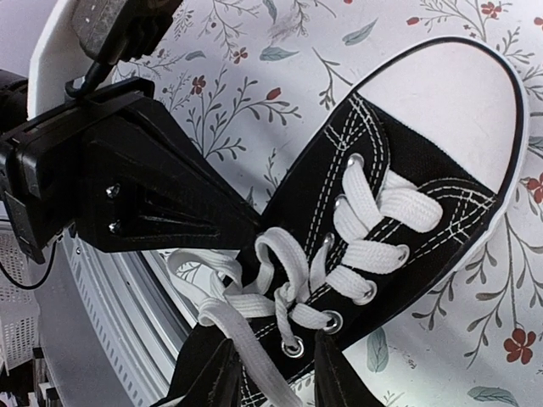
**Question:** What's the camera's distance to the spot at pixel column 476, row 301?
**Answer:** 0.105 meters.

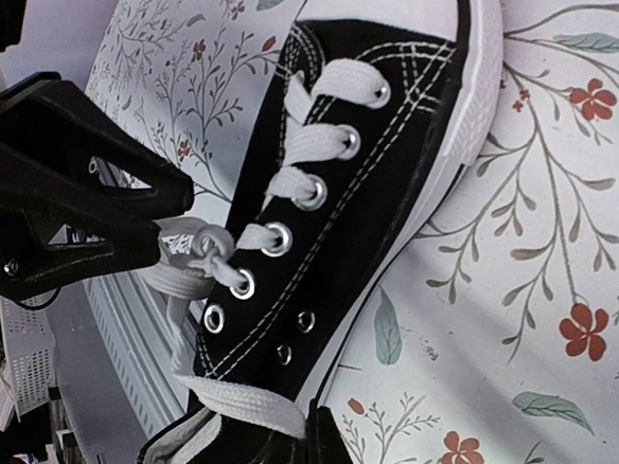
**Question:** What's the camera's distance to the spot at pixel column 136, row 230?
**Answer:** 0.099 meters.

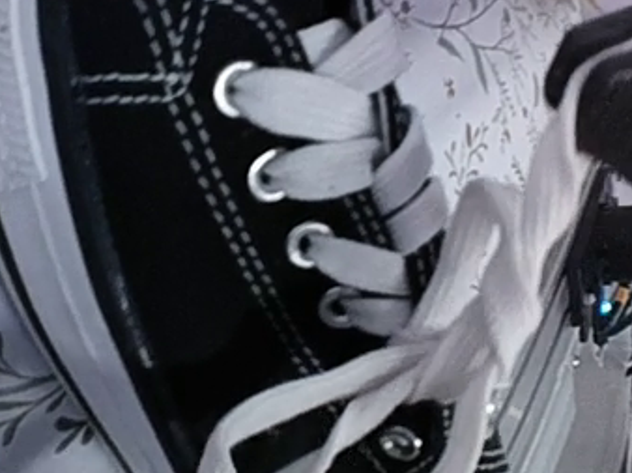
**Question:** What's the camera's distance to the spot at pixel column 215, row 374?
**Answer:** 0.108 meters.

